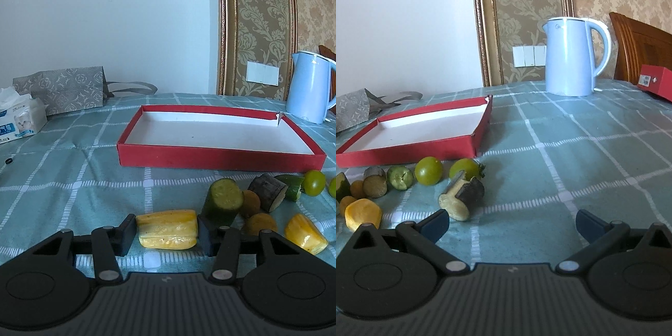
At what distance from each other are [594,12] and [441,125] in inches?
34.87

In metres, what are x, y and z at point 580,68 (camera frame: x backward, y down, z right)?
(-0.446, -0.272, 0.207)

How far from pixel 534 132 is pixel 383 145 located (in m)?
0.304

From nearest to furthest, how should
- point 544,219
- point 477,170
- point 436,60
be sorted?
point 544,219, point 477,170, point 436,60

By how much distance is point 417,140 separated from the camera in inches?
13.16

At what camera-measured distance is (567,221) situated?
161 millimetres

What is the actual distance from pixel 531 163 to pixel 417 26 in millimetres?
842

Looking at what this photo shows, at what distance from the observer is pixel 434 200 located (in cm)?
20.3

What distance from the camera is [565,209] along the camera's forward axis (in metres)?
0.173

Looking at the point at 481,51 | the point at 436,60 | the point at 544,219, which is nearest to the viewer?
the point at 544,219

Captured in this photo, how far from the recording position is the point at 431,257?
0.062m

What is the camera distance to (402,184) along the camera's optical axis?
21.6 centimetres

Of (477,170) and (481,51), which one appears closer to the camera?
(477,170)

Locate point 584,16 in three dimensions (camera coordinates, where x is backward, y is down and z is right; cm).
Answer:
(-63.3, -70.2, 36.4)

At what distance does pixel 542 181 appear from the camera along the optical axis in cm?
21.2

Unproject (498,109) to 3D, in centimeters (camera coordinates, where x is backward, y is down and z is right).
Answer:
(-43.1, -13.4, -1.4)

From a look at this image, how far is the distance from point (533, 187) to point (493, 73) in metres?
0.646

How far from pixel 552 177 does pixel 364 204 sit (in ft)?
0.705

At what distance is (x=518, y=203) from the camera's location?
188mm

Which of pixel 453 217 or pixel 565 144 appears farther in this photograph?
pixel 565 144

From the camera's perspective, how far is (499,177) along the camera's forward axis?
0.225 m

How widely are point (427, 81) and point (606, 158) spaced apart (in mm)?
824

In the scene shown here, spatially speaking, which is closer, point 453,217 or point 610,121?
point 453,217
